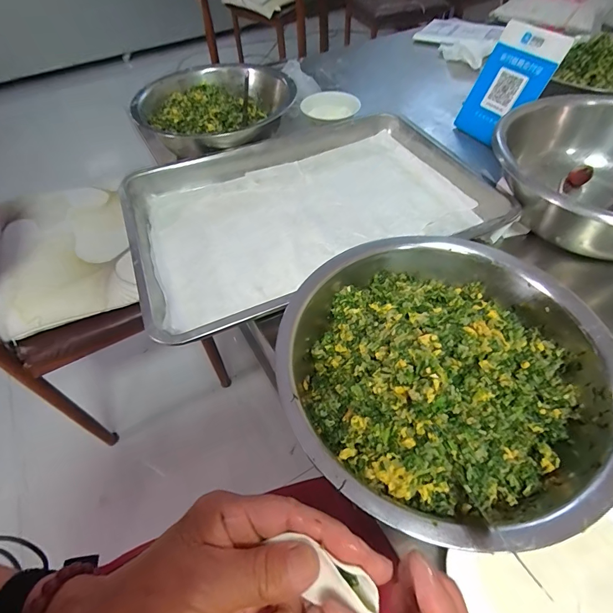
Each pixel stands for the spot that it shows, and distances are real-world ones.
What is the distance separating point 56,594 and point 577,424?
0.38m

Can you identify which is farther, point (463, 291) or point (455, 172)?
point (455, 172)

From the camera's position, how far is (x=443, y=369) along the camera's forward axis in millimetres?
291

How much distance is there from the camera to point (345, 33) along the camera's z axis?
7.400ft

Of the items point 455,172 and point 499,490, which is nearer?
point 499,490

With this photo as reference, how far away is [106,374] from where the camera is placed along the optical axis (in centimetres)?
111.3

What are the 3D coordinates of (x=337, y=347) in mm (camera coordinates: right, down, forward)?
(31, 40, 364)

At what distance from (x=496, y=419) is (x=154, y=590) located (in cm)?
26.2

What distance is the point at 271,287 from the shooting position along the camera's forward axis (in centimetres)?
47.8

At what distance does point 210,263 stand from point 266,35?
7.111ft

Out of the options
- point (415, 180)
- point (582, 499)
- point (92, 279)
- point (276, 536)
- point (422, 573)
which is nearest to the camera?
point (422, 573)

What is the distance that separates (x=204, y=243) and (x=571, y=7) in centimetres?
174.4

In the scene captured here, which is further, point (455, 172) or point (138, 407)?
point (138, 407)

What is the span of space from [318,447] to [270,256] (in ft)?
0.97

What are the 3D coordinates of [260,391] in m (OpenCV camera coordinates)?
(-0.134, 0.247, 1.061)

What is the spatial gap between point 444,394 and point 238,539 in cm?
17.1

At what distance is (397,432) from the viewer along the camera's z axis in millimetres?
293

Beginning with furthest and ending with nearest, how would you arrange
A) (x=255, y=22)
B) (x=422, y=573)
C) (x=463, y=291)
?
(x=255, y=22) → (x=463, y=291) → (x=422, y=573)

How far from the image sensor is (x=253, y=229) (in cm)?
53.2

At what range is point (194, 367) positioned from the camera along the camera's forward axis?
116.8 centimetres

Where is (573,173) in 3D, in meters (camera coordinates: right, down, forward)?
(0.416, -0.207, 0.571)

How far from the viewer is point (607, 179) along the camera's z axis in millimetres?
553

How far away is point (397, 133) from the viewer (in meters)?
0.65
